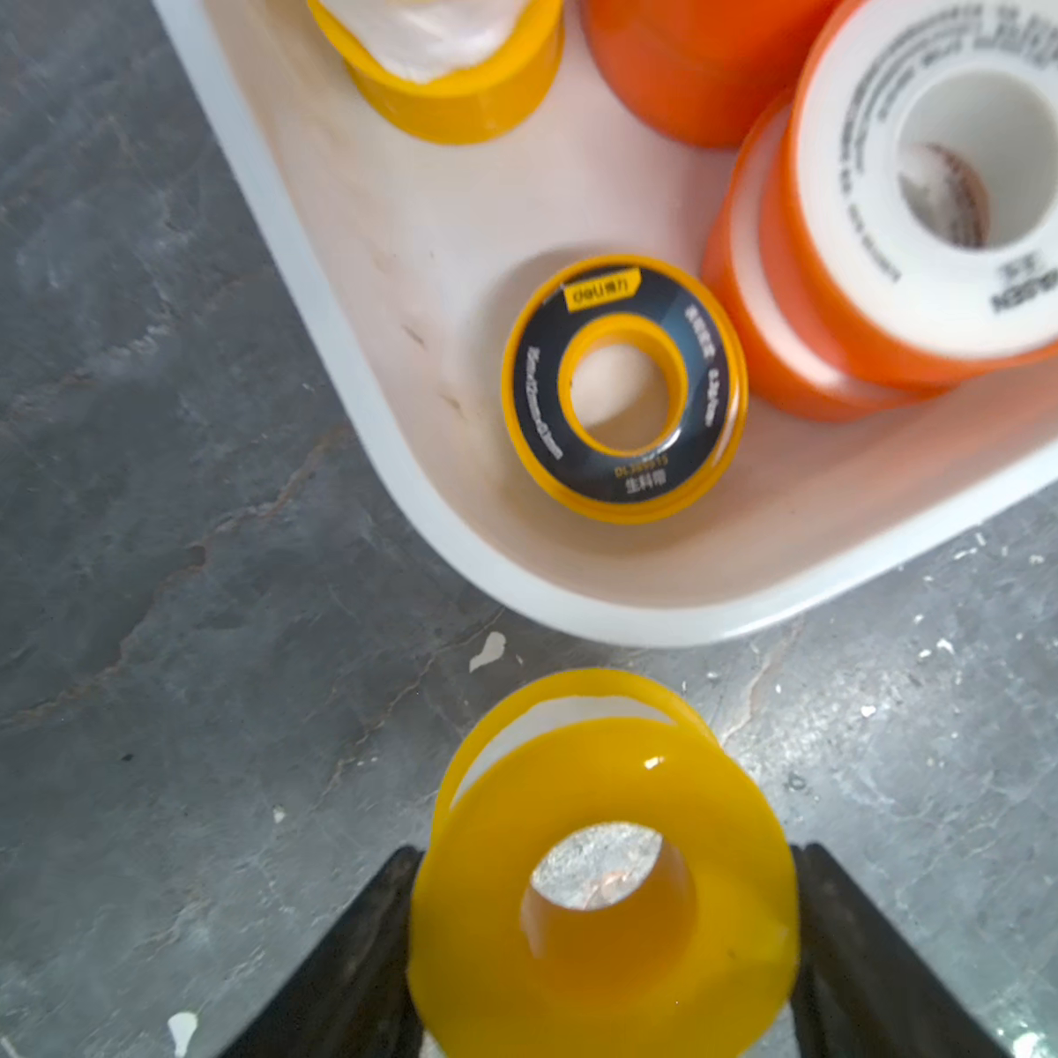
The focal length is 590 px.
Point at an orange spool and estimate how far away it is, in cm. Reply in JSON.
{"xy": [696, 60], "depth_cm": 12.2}
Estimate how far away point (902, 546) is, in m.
0.092
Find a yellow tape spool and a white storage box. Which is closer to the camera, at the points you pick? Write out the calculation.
Yellow tape spool: pixel (660, 975), depth ≈ 8.9 cm
White storage box: pixel (413, 236), depth ≈ 14.3 cm
Comparison: 8.9 < 14.3
Closer to the camera: yellow tape spool
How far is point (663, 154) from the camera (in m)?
0.149
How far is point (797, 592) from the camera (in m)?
0.091
